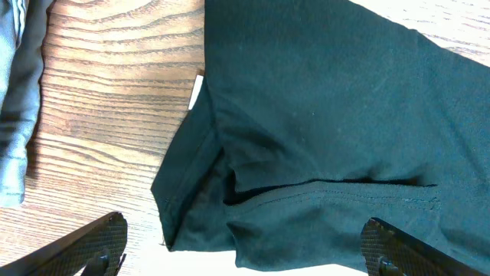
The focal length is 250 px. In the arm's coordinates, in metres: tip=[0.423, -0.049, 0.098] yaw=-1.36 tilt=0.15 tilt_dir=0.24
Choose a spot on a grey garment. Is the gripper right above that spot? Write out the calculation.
Grey garment: at (23, 24)
Going straight down, the gripper lands at: (245, 145)
Error right in the image ~ -0.122 m
Error up in the image ~ 0.078 m
Image right, in the arm's axes = (cos(yaw), sin(yaw)) = (cos(-1.36), sin(-1.36)) = (0.209, -0.978)
Image up, in the arm's axes = (-sin(yaw), cos(yaw)) = (0.978, 0.209)
Move = error right * image right + error up * image up = -0.122 * (0.209, -0.978) + 0.078 * (0.978, 0.209) = (0.051, 0.136) m
Target = tip + move = (0.423, -0.049) + (0.051, 0.136) = (0.474, 0.087) m
Length of the move = sqrt(0.051**2 + 0.136**2) = 0.145 m
Lined up (within 0.02 m)? 0.145 >= 0.02, so no
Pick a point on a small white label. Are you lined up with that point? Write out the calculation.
Small white label: at (200, 77)
Going straight down, the gripper lands at: (245, 145)
Error right in the image ~ -0.033 m
Error up in the image ~ 0.048 m
Image right, in the arm's axes = (cos(yaw), sin(yaw)) = (cos(-1.36), sin(-1.36)) = (0.209, -0.978)
Image up, in the arm's axes = (-sin(yaw), cos(yaw)) = (0.978, 0.209)
Move = error right * image right + error up * image up = -0.033 * (0.209, -0.978) + 0.048 * (0.978, 0.209) = (0.040, 0.042) m
Target = tip + move = (0.423, -0.049) + (0.040, 0.042) = (0.463, -0.007) m
Length of the move = sqrt(0.040**2 + 0.042**2) = 0.058 m
Lined up (within 0.02 m)? 0.058 >= 0.02, so no
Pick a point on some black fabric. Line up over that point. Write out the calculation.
Black fabric: at (332, 135)
Going straight down, the gripper lands at: (245, 145)
Error right in the image ~ 0.063 m
Error up in the image ~ 0.010 m
Image right, in the arm's axes = (cos(yaw), sin(yaw)) = (cos(-1.36), sin(-1.36)) = (0.209, -0.978)
Image up, in the arm's axes = (-sin(yaw), cos(yaw)) = (0.978, 0.209)
Move = error right * image right + error up * image up = 0.063 * (0.209, -0.978) + 0.010 * (0.978, 0.209) = (0.023, -0.060) m
Target = tip + move = (0.423, -0.049) + (0.023, -0.060) = (0.446, -0.109) m
Length of the move = sqrt(0.023**2 + (-0.060)**2) = 0.064 m
Already lined up (within 0.02 m)? 0.064 >= 0.02, so no
